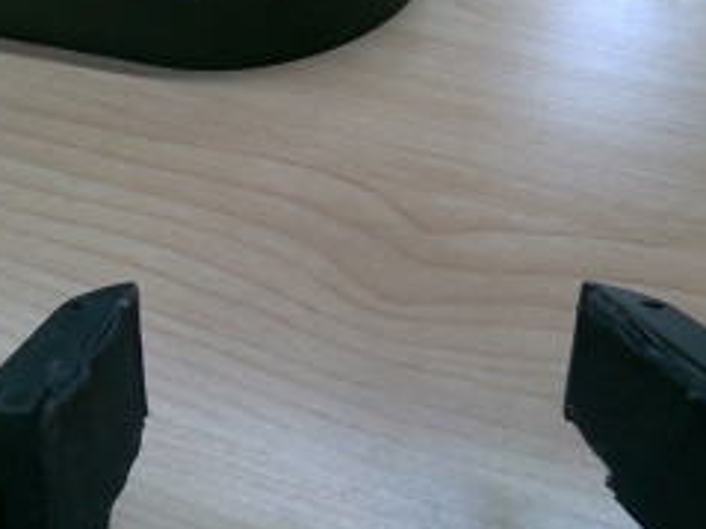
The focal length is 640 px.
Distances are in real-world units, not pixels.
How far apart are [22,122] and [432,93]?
0.450 ft

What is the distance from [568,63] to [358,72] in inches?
2.72

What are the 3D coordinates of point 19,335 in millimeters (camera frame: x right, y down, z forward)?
(-86, 18, 159)

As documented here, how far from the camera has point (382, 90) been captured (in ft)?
0.703

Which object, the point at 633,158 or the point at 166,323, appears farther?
the point at 633,158

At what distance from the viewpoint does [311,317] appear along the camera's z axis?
0.528 feet

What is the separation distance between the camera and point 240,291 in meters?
0.166

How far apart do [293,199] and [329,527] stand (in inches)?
3.63

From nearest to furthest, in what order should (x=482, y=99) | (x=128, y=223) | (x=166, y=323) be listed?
(x=166, y=323)
(x=128, y=223)
(x=482, y=99)

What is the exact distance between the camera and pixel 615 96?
20.9cm

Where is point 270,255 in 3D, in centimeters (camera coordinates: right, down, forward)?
(-2.3, -0.2, 17.3)

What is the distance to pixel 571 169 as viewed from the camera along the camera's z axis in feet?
0.625

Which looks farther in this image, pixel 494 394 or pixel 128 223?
pixel 128 223

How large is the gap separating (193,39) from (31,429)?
0.587 feet

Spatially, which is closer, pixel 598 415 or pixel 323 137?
pixel 598 415

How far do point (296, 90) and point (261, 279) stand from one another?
0.256 feet

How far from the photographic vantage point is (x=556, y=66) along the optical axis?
0.720ft

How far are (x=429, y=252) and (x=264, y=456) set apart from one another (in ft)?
0.227

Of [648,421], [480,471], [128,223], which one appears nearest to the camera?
[648,421]

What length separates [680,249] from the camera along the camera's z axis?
0.568ft

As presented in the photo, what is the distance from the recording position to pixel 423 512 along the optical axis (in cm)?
13.2

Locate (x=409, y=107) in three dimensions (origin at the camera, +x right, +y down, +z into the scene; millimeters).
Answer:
(17, -50, 209)

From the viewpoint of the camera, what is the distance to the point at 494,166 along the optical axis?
192mm
